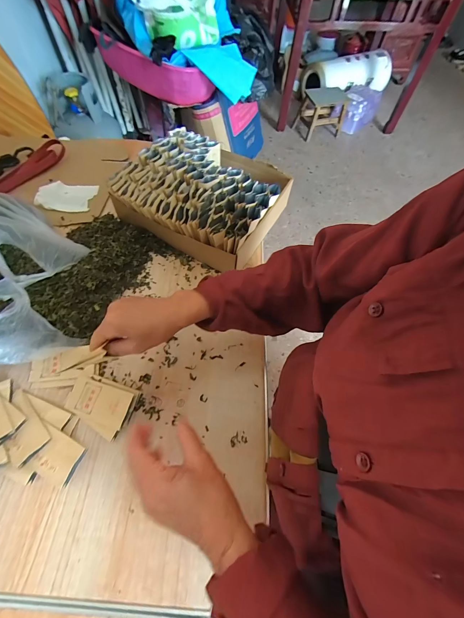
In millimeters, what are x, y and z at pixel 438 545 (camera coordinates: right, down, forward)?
(107, 122, 159)

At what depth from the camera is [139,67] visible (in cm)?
91.5

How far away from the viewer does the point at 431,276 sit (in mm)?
187

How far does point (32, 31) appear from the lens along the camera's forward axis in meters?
1.106

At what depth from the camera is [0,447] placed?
1.294 feet

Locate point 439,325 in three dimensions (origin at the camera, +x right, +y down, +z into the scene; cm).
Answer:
(13.5, 0.9, 18.4)

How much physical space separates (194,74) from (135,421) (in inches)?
44.20

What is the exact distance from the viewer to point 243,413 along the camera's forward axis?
452mm

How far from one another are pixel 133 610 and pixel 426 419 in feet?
1.337

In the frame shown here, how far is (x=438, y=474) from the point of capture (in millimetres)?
165

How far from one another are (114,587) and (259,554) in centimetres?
24.3

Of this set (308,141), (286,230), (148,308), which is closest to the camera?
(148,308)

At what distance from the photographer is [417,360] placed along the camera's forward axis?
0.188 meters

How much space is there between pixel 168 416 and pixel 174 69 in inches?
43.64

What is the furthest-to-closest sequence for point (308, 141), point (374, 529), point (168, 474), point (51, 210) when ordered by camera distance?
point (308, 141), point (51, 210), point (168, 474), point (374, 529)

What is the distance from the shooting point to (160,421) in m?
0.440

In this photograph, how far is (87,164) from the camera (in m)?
0.712

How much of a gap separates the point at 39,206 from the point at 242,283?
1.897 feet

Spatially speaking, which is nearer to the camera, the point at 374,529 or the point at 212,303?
the point at 374,529

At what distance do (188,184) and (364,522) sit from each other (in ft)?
1.832

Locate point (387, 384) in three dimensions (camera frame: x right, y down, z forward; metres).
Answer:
(0.109, 0.051, 0.202)

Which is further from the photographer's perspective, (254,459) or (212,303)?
(254,459)

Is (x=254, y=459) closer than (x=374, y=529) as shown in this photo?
No
